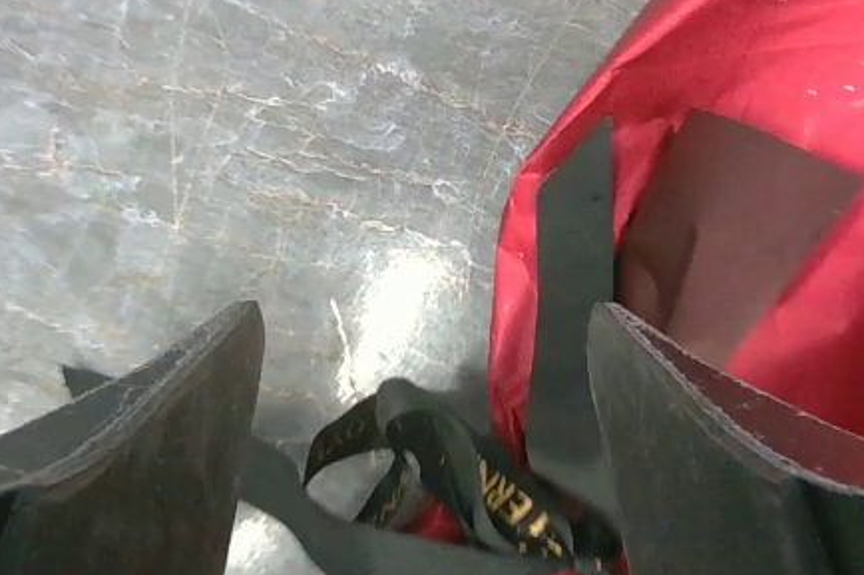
the way the wrapping at pixel (833, 18) has to move sideways to be horizontally centred in the shot: left.
The side of the image the black ribbon at pixel (538, 522) must move toward to reach the wrapping at pixel (833, 18) is the right.
Vertical direction in the photo, the wrapping at pixel (833, 18) to the black ribbon at pixel (538, 522): down.
